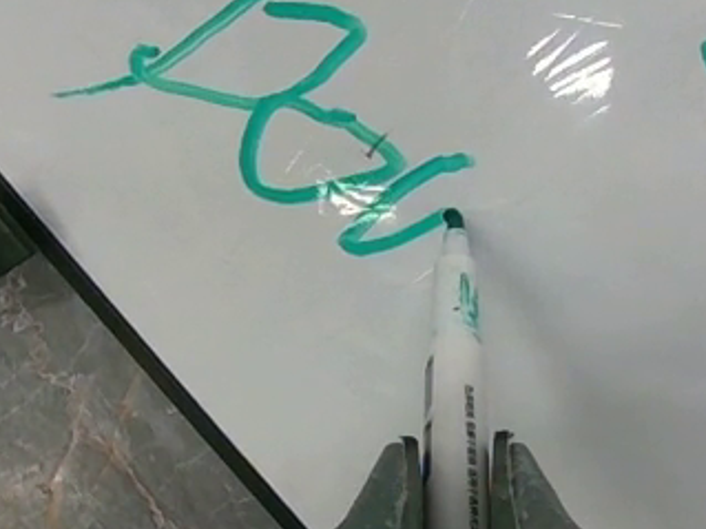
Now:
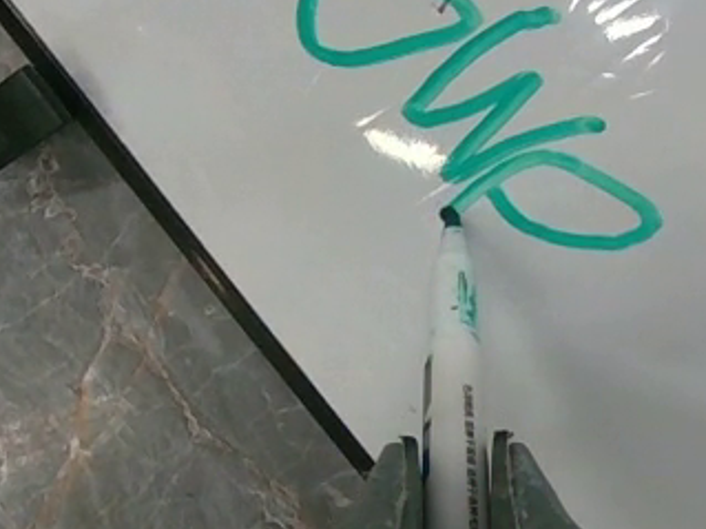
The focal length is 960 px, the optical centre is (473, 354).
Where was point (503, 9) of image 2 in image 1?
[424, 155]
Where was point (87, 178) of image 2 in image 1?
[53, 292]
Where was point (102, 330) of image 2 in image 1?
[70, 433]
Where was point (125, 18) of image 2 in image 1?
[84, 159]
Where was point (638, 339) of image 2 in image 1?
[561, 436]
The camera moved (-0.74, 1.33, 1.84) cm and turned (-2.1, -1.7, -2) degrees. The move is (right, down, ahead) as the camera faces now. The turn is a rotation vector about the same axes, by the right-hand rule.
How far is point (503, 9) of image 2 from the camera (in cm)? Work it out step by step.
Same point in image 1: (424, 155)
Lens distortion: small
Without the rotation = (424, 155) rotated by (2.1, 1.7, 2) degrees = (460, 117)
Parallax in y = 117 - 9 = 108 px
Pixels from centre = 117 - 354 = -237 px
Depth = (focal length · move down - pixels from centre · move ahead) / parallax = (960 · 1.33 - (-237) · 1.84) / 108 = (1276.8 - (-436.08)) / 108 = 1712.88 / 108 = 15.9 cm
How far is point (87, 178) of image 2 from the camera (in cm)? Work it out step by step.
Same point in image 1: (53, 292)
Lens distortion: small
Without the rotation = (53, 292) rotated by (2.1, 1.7, 2) degrees = (88, 244)
Parallax in y = 244 - 178 = 66 px
Pixels from centre = 244 - 354 = -110 px
Depth = (focal length · move down - pixels from centre · move ahead) / parallax = (960 · 1.33 - (-110) · 1.84) / 66 = (1276.8 - (-202.4)) / 66 = 1479.2 / 66 = 22.4 cm
